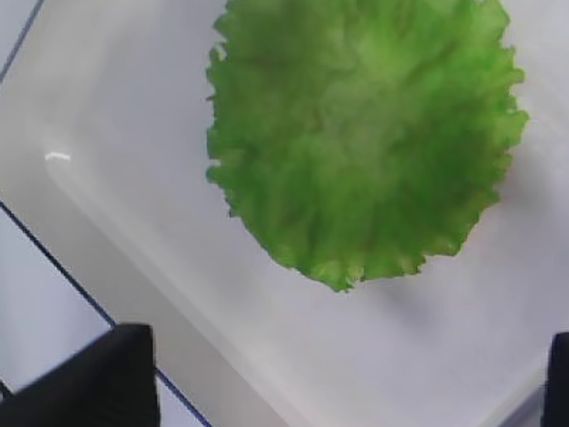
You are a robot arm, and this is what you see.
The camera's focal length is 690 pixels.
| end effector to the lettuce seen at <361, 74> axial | 12.7 cm. |
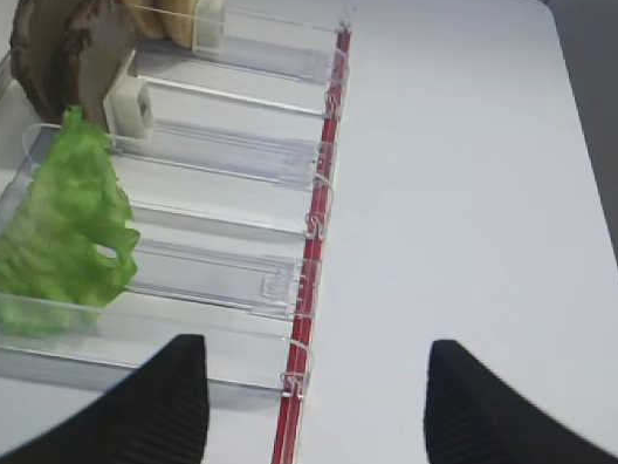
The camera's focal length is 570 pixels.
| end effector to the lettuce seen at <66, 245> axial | 15.2 cm. |
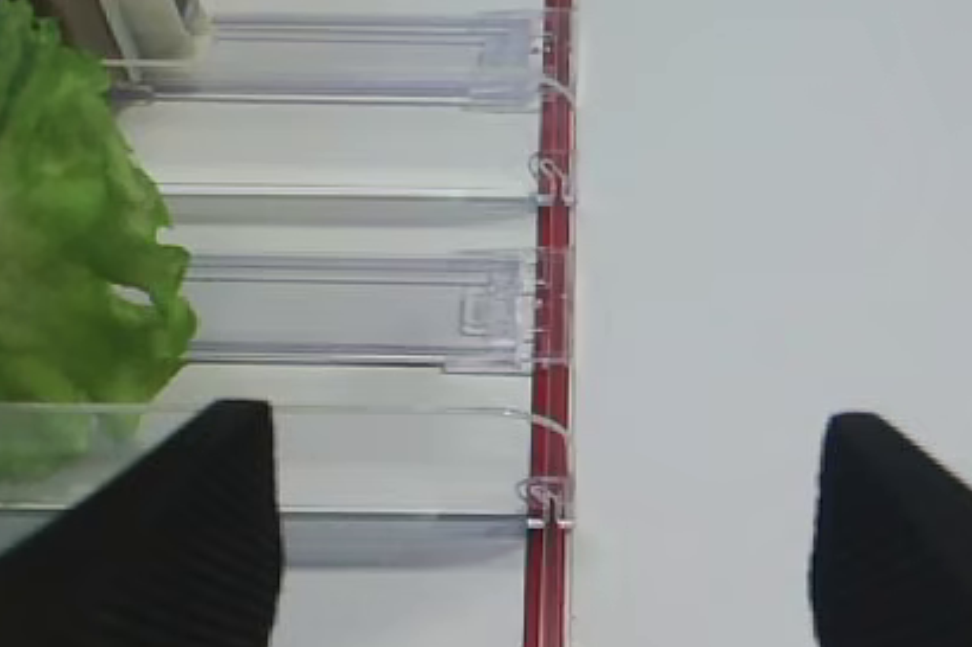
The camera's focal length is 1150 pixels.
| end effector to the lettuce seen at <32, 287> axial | 15.3 cm. |
